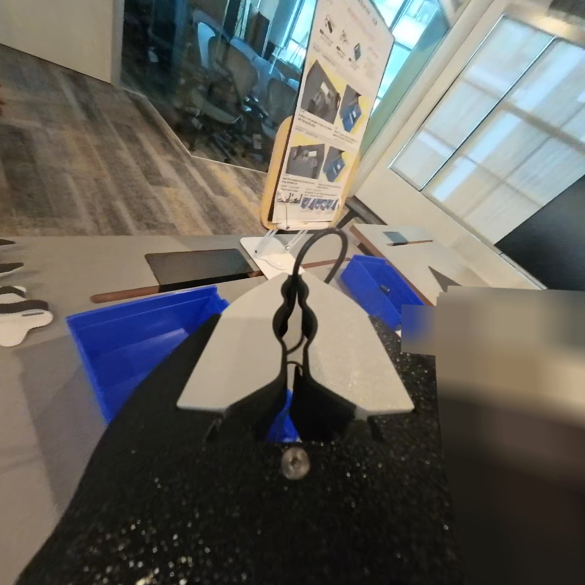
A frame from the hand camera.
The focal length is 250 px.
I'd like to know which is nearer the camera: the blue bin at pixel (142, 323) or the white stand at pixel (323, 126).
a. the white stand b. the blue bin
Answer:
b
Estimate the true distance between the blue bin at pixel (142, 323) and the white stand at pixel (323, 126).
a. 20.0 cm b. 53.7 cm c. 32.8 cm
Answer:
b
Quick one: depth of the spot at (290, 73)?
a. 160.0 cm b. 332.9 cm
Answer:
b
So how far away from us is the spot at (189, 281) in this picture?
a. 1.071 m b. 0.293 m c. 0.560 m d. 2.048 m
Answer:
c
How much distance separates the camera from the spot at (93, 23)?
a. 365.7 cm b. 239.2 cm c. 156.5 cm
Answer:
b
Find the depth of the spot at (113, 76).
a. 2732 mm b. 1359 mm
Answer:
a
